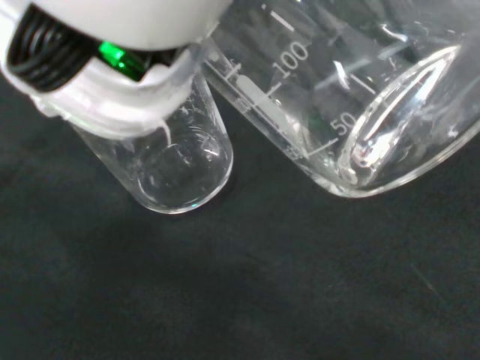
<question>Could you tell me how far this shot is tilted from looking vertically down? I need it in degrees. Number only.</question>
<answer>35</answer>
